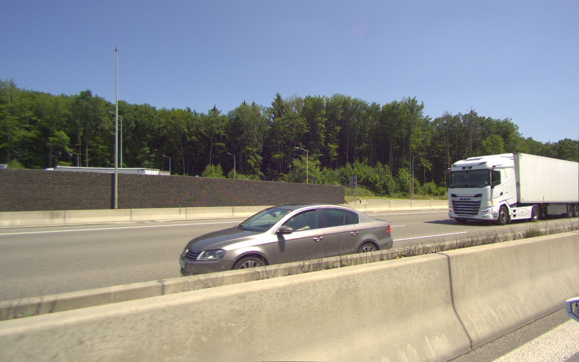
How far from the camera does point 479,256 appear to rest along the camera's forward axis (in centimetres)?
330

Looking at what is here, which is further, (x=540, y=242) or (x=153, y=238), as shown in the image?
(x=153, y=238)

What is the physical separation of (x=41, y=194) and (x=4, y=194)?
182cm

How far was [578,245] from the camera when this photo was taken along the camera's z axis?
4.74m

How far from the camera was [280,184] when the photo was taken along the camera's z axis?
31.9 metres

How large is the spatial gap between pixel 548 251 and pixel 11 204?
26939 millimetres

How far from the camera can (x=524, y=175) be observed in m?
18.4

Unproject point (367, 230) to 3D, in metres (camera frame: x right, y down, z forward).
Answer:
(1.59, 0.96, 6.27)

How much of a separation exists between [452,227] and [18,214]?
23438 mm

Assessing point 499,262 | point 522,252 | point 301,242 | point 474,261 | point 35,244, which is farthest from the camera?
point 35,244

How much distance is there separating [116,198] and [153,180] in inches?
113

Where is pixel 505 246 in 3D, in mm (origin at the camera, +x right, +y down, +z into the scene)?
(2588, 738, 3594)

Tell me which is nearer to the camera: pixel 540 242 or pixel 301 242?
pixel 540 242

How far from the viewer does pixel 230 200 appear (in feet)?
91.3

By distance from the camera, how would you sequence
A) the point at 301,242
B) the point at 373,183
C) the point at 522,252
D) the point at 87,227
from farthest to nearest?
the point at 373,183 → the point at 87,227 → the point at 301,242 → the point at 522,252

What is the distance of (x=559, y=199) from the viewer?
21.0m

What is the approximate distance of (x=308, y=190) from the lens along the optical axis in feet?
113

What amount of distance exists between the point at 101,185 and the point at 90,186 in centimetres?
70

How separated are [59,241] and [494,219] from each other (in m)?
21.9

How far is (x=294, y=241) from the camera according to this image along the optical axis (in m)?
5.80

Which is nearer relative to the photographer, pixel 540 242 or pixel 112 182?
pixel 540 242

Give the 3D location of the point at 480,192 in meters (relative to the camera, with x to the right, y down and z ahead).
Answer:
(11.11, 0.51, 17.48)

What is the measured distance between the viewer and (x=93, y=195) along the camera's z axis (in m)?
21.9
